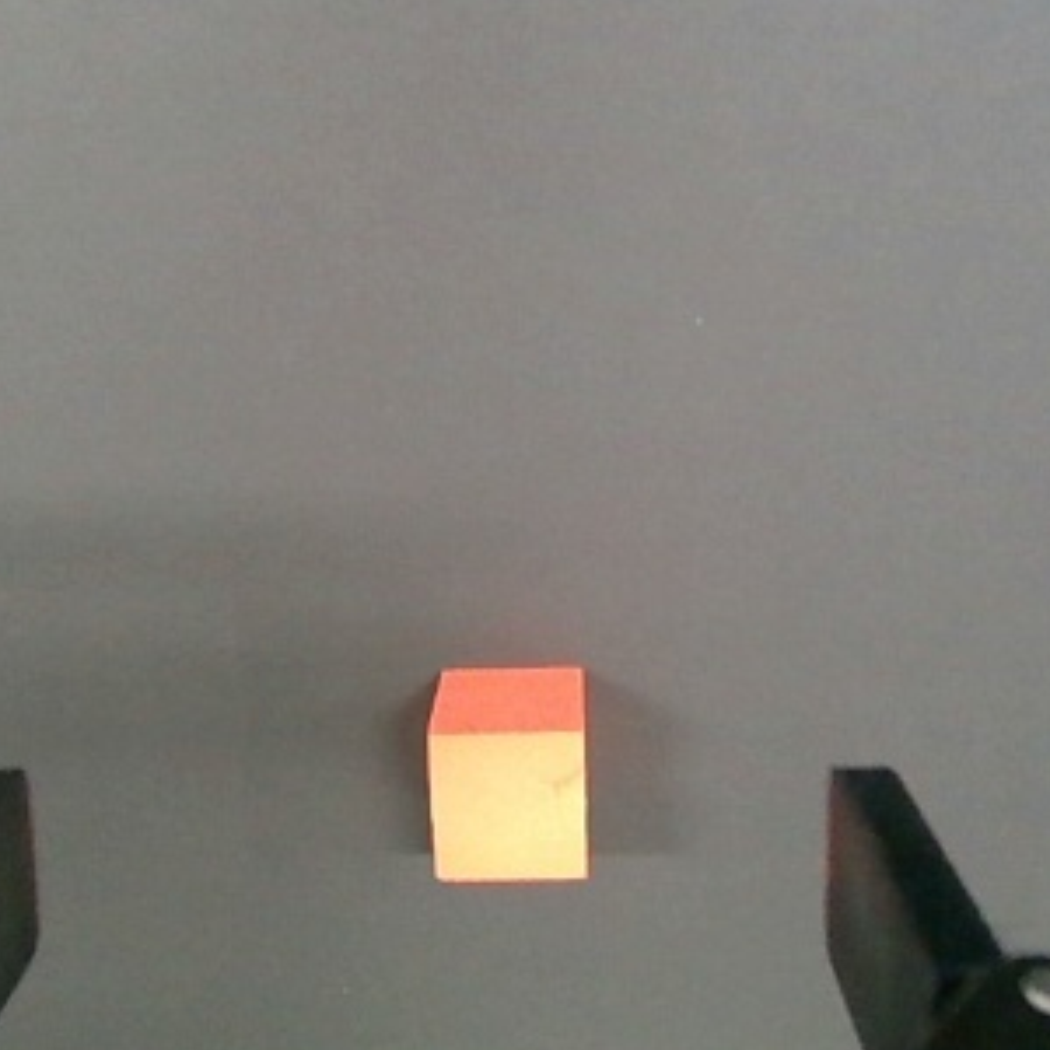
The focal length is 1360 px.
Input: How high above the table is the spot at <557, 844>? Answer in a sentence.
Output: Relative to the table, the height of the spot at <557, 844> is 5.4 centimetres.
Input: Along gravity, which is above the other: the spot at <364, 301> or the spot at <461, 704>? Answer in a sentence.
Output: The one that's higher is the spot at <461, 704>.
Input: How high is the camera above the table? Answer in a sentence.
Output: The camera is 54.3 centimetres above the table.
